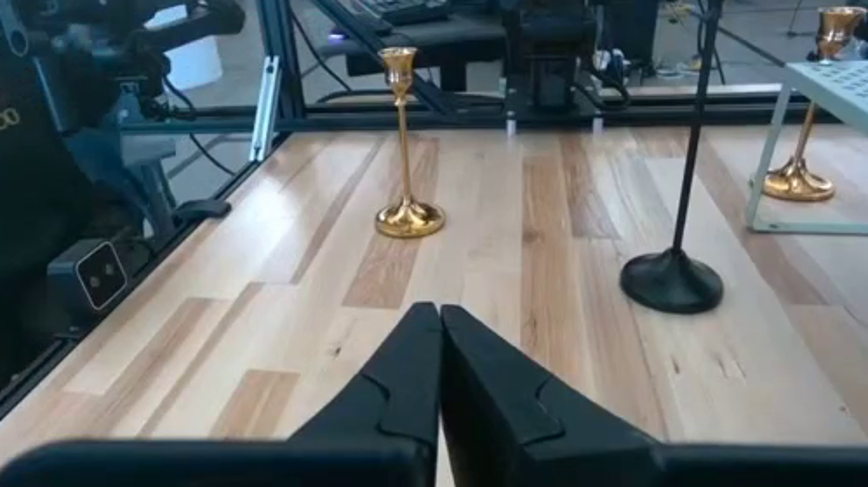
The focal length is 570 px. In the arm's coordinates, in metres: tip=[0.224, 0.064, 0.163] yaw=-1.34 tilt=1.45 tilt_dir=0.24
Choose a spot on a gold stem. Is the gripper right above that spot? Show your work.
Gold stem: at (402, 100)
Going straight down, the gripper lands: below the picture
Offset right in the picture ~ -0.002 m
Offset up in the picture ~ 0.390 m
Picture right, in the arm's axes = (cos(yaw), sin(yaw)) = (cos(-1.34), sin(-1.34)) = (0.229, -0.973)
Picture up, in the arm's axes = (-sin(yaw), cos(yaw)) = (0.973, 0.229)
Move = offset right * picture right + offset up * picture up = -0.002 * (0.229, -0.973) + 0.390 * (0.973, 0.229) = (0.379, 0.091) m
Target = tip + move = (0.224, 0.064) + (0.379, 0.091) = (0.603, 0.155) m
Distance to move = sqrt(0.379**2 + 0.091**2) = 0.390 m
Lined up (within 0.02 m)? 0.390 >= 0.02, so no
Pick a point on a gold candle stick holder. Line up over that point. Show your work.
Gold candle stick holder: at (413, 218)
Going straight down, the gripper lands: below the picture
Offset right in the picture ~ 0.000 m
Offset up in the picture ~ 0.383 m
Picture right, in the arm's axes = (cos(yaw), sin(yaw)) = (cos(-1.34), sin(-1.34)) = (0.229, -0.973)
Picture up, in the arm's axes = (-sin(yaw), cos(yaw)) = (0.973, 0.229)
Move = offset right * picture right + offset up * picture up = 0.000 * (0.229, -0.973) + 0.383 * (0.973, 0.229) = (0.373, 0.088) m
Target = tip + move = (0.224, 0.064) + (0.373, 0.088) = (0.597, 0.152) m
Distance to move = sqrt(0.373**2 + 0.088**2) = 0.383 m
Lined up before the move (within 0.02 m)? 0.383 >= 0.02, so no
